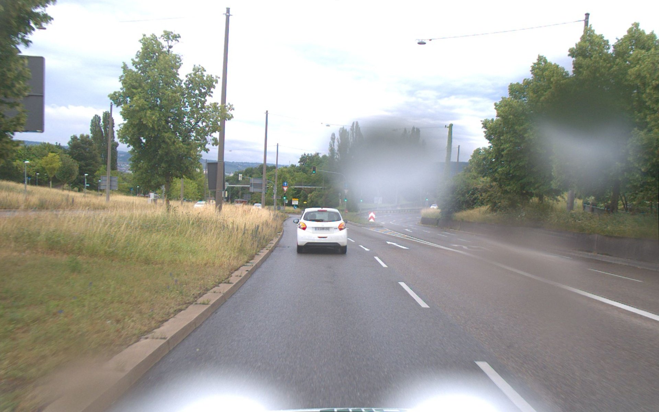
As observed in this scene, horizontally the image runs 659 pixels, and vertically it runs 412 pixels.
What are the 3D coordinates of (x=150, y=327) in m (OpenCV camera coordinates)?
(-2.03, 1.31, 6.12)

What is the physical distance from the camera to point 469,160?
129 ft

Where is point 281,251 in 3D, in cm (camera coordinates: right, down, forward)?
(-181, 159, 1888)

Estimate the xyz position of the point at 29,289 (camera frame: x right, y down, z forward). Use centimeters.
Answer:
(-423, 115, 768)

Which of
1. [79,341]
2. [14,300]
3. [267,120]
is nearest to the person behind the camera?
[79,341]

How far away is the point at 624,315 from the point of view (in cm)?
849

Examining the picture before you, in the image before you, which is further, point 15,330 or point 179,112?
point 179,112

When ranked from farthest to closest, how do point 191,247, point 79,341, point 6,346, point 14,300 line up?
point 191,247, point 14,300, point 79,341, point 6,346

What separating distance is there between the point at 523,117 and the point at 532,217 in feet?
19.7

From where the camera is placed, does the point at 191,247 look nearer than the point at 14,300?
No

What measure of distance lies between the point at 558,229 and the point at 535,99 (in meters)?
8.42

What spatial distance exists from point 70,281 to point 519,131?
99.7 ft

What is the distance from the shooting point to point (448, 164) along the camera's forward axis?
67730 millimetres

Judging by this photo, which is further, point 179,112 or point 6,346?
point 179,112

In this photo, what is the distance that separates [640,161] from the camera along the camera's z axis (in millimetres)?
21025

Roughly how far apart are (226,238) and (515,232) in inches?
947

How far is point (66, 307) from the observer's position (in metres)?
6.89

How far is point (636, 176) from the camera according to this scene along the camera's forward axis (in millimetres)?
23818

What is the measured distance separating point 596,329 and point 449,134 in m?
61.9

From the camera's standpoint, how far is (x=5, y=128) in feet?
28.8

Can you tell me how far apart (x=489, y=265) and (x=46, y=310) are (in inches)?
481

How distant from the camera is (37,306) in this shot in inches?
274

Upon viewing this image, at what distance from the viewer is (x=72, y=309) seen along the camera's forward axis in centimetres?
662
